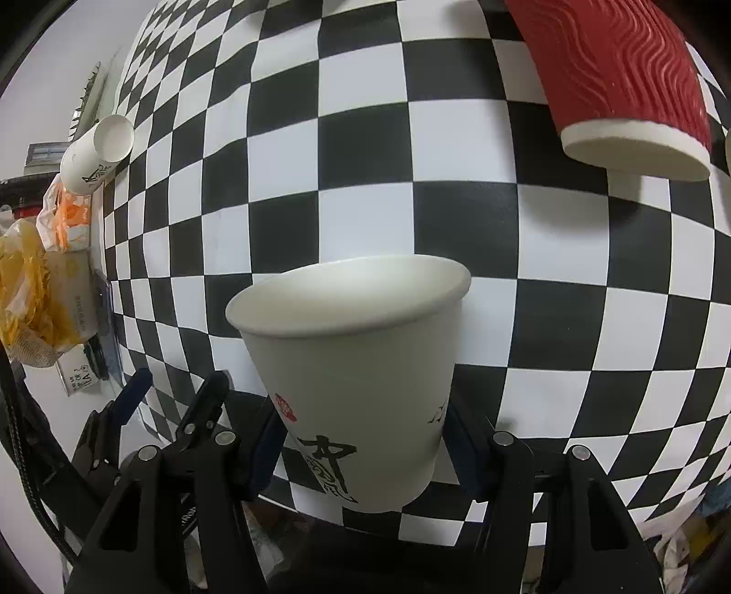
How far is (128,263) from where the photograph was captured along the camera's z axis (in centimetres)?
20.0

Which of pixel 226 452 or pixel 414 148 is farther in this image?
pixel 414 148

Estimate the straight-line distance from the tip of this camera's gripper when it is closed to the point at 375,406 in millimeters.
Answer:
64

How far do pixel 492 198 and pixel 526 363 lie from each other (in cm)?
7.2

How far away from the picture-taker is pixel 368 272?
0.12m

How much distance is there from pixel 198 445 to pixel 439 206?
0.14 meters

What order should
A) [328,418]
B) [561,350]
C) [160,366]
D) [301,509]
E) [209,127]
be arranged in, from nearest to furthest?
[328,418] → [561,350] → [209,127] → [301,509] → [160,366]

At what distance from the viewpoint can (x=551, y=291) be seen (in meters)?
0.10

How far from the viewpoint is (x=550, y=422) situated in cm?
11.0

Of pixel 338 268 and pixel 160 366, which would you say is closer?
pixel 338 268

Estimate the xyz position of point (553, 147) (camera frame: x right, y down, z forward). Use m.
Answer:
(0.079, -0.068, 0.083)

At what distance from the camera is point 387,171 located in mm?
110

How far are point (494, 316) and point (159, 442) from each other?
0.39m

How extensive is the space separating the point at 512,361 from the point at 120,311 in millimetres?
354

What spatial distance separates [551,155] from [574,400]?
0.367 ft

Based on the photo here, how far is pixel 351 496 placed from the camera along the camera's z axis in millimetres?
93

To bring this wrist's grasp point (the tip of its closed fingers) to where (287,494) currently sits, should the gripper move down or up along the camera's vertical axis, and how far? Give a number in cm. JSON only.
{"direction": "down", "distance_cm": 11.1}

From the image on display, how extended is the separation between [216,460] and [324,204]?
11.1cm

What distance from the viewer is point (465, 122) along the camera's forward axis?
94 millimetres

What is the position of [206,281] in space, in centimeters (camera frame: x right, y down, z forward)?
(-10.0, -1.8, 16.0)

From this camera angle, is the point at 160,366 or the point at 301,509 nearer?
the point at 301,509

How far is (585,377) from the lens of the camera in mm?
99

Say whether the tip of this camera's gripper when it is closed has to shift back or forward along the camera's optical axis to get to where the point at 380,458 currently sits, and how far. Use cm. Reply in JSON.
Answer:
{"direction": "back", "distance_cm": 5.1}

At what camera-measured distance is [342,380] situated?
0.06 metres

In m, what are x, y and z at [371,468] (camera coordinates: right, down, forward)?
(0.003, 0.050, 0.080)

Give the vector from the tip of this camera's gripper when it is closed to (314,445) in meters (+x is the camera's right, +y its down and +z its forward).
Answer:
(-0.016, 0.004, -0.051)

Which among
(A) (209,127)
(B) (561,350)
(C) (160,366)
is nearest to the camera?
(B) (561,350)
